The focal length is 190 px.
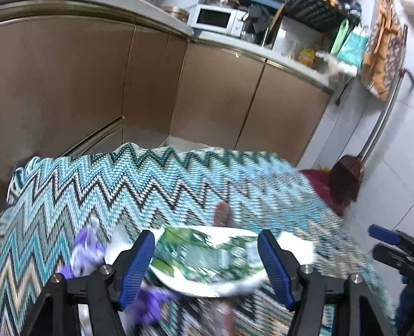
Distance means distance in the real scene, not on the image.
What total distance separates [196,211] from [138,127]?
585 mm

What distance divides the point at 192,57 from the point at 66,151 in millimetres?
892

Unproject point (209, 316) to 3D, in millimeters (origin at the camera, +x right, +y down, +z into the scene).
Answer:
(2, 130, 126)

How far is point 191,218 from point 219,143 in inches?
40.08

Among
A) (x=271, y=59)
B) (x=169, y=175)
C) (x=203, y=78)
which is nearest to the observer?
(x=169, y=175)

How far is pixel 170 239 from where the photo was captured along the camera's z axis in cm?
17.2

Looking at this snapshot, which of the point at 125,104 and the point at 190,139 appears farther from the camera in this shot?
the point at 190,139

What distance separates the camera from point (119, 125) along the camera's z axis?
0.551 metres

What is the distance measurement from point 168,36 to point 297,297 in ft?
2.818

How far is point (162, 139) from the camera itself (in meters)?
1.137

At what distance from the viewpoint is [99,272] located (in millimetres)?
64

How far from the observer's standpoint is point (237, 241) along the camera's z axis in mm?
183

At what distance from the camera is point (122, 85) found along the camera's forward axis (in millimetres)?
485

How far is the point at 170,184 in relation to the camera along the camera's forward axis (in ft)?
0.926

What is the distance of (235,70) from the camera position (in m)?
0.951

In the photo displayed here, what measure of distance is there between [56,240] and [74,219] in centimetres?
3.8

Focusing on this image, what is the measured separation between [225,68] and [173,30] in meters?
0.408

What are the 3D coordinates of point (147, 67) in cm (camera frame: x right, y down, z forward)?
(-21.6, -37.7, 59.0)

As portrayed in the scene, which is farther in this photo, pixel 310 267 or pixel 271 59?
pixel 271 59

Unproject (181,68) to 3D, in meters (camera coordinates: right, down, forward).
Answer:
(-0.150, -0.595, 0.978)

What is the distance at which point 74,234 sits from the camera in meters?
0.165

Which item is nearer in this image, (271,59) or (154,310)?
(154,310)

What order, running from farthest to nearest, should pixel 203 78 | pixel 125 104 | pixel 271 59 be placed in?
pixel 203 78
pixel 271 59
pixel 125 104
